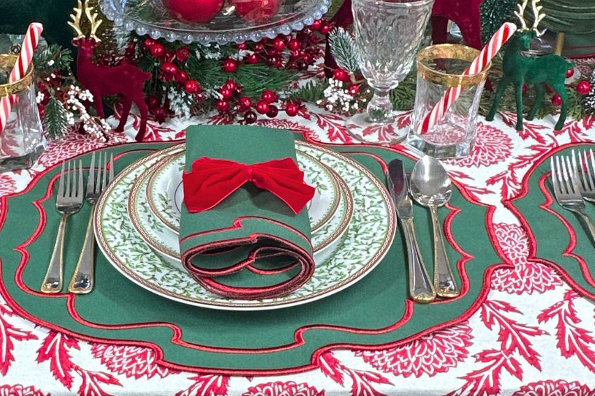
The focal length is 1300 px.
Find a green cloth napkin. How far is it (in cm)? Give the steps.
Pixel: (244, 220)
Edges: (229, 125), (257, 297)
Size in pixels = √((257 - 229)² + (297 - 125)²) = 174 px
Actual size ≈ 15.9 cm
Distance from the camera = focal length × actual size / size in pixels = 1300 × 15.9 / 174 = 118.8 cm
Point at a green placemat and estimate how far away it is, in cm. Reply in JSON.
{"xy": [222, 328], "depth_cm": 117.7}
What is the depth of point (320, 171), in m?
1.329
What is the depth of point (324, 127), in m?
1.514
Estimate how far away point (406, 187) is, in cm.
134.1
